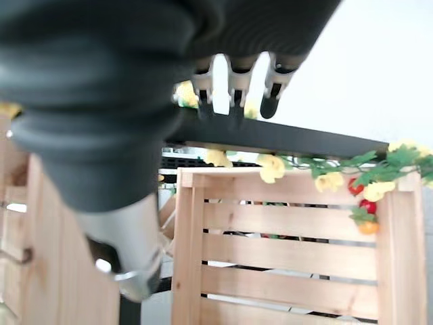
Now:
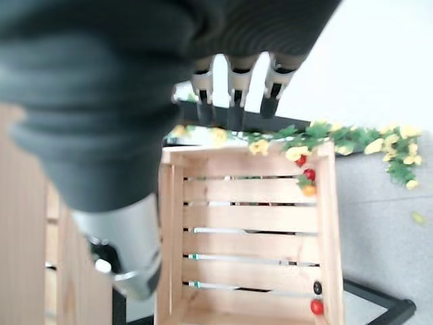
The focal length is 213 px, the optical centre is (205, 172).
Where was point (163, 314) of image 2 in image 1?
out of view
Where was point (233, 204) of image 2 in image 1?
[265, 236]
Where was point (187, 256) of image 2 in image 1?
[205, 295]
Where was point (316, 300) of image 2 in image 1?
out of view
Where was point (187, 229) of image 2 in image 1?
[206, 263]
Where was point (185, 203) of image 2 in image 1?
[204, 230]
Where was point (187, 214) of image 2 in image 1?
[207, 244]
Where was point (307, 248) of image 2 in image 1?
[362, 300]
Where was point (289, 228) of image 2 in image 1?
[337, 272]
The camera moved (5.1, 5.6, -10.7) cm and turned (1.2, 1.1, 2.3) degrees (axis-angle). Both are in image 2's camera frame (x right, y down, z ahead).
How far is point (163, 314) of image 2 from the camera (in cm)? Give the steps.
In image 1: out of view, so can't triangulate
Depth ≈ 46.8 cm
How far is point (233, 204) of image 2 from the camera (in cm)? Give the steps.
In image 1: (265, 236)
Lens distortion: small
With the camera's turn undone = (265, 236) rotated by (-1.2, -1.1, -2.3) degrees = (264, 238)
Parallax in y = 238 - 204 = 34 px
Pixels from centre = 238 - 172 = 66 px
Depth = (focal length × move down - pixels from centre × move ahead) / parallax = (213 × 5.6 - 66 × (-10.7)) / 34 = (1192.8 - (-706.2)) / 34 = 1899 / 34 = 55.9 cm
